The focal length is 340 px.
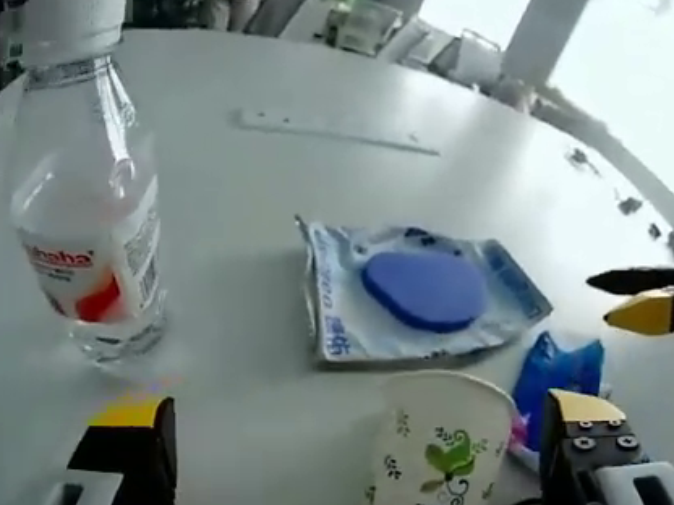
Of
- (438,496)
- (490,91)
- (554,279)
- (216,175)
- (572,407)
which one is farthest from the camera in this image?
(490,91)

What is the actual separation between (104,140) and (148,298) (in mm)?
69

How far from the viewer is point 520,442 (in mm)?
173

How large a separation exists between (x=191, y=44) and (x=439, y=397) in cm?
79.8

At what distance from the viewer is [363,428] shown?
0.176m

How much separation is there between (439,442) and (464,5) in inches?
161.72

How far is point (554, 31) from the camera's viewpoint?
193.5 cm

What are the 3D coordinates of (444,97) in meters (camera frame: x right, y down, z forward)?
(0.281, -0.408, 0.810)

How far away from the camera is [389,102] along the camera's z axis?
1.980 feet

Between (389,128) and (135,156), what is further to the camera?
(389,128)

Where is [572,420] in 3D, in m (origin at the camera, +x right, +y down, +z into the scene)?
(0.070, 0.050, 0.076)

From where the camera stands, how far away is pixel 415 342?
22.1cm

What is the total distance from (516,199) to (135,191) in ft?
1.663

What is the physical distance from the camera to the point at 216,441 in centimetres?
14.8

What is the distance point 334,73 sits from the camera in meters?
0.658

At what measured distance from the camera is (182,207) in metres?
0.258

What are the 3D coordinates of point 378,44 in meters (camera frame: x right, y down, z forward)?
(0.363, -1.900, 2.717)

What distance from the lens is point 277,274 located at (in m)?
0.239

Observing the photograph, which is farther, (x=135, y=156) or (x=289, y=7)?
(x=289, y=7)

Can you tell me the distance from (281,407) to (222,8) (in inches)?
106.31

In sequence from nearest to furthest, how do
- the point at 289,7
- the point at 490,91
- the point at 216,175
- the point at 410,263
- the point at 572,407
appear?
the point at 572,407
the point at 410,263
the point at 216,175
the point at 289,7
the point at 490,91

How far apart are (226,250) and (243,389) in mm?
106

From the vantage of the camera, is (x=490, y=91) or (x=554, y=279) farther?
(x=490, y=91)
